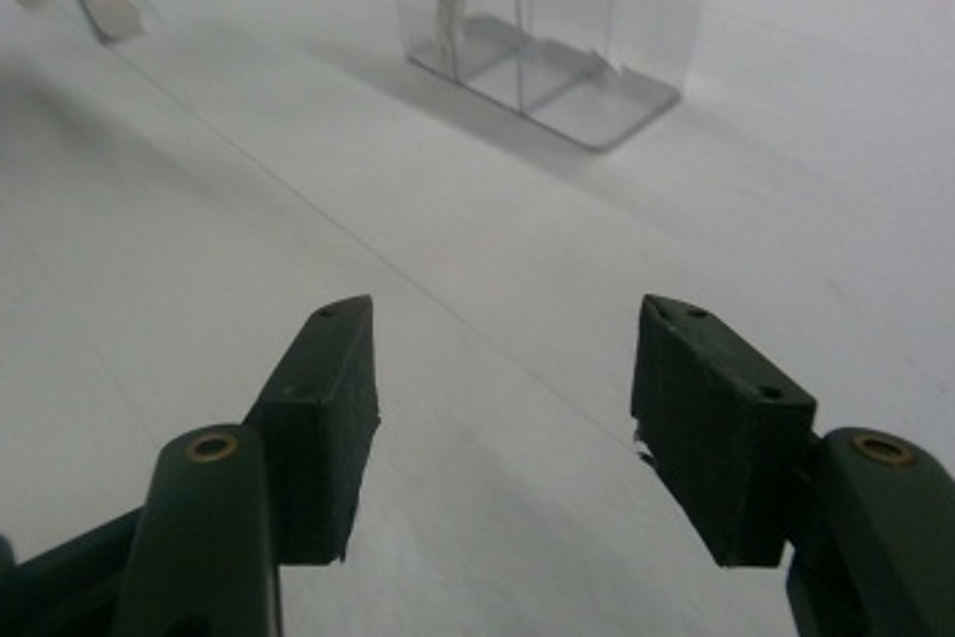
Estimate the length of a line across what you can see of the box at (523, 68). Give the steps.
Physical size ~ 12.3 cm
Endpoints: (420, 68), (687, 68)
Size in the image = 687 - 420 = 267 px
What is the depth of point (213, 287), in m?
0.210
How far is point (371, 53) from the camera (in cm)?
30.7
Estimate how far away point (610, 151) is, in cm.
23.5
